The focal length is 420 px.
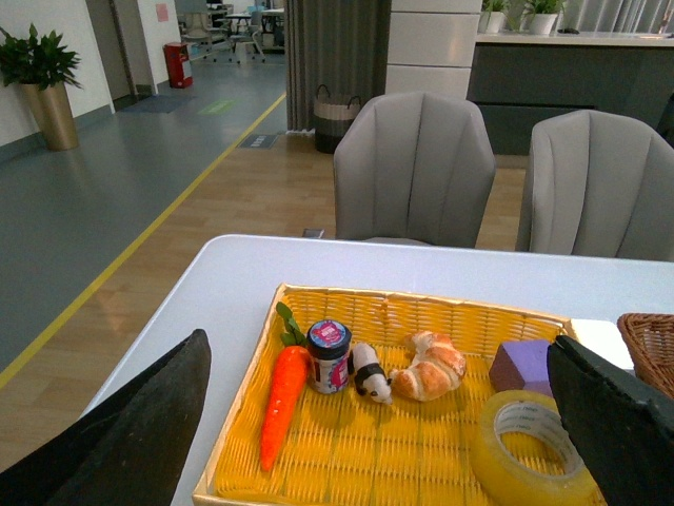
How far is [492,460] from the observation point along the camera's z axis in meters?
0.380

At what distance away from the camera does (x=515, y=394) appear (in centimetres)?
43.4

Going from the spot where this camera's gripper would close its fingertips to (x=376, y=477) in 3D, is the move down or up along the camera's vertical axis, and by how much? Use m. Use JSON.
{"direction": "down", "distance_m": 0.193}

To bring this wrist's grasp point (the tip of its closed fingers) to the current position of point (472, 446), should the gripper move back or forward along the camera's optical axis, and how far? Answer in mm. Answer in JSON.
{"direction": "forward", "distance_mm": 319}

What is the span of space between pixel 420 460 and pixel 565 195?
80.6 centimetres

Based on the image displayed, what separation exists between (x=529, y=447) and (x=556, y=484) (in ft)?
0.277

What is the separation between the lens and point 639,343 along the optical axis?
1.613 feet

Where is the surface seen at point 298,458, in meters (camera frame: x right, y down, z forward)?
(-0.038, 0.202, 0.423)

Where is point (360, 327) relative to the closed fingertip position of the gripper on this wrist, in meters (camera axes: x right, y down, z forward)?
(0.024, 0.071, 0.462)

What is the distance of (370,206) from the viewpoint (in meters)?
1.120

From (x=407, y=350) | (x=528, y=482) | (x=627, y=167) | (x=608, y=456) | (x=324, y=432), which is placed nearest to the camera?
(x=608, y=456)

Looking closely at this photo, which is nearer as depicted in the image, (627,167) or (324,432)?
(324,432)

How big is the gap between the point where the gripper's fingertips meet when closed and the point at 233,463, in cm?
33.4

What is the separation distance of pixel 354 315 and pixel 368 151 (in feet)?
1.961

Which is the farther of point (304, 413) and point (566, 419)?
point (304, 413)

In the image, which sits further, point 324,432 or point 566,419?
point 324,432

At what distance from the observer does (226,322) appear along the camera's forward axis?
628 millimetres

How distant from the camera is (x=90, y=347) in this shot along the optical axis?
1559 mm

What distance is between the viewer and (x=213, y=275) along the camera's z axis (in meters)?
0.734

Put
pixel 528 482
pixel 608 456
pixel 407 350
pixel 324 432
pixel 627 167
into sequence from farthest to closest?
pixel 627 167 > pixel 407 350 > pixel 324 432 > pixel 528 482 > pixel 608 456

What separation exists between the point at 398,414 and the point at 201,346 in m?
0.420

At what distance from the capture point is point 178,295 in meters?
0.686

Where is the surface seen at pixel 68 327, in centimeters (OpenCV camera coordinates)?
(-105.4, 27.2, 164.4)

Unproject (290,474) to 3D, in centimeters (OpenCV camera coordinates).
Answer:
(-4.5, 21.1, 40.8)

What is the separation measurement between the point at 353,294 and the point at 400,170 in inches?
23.28

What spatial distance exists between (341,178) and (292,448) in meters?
0.749

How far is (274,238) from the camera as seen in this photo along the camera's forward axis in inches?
33.23
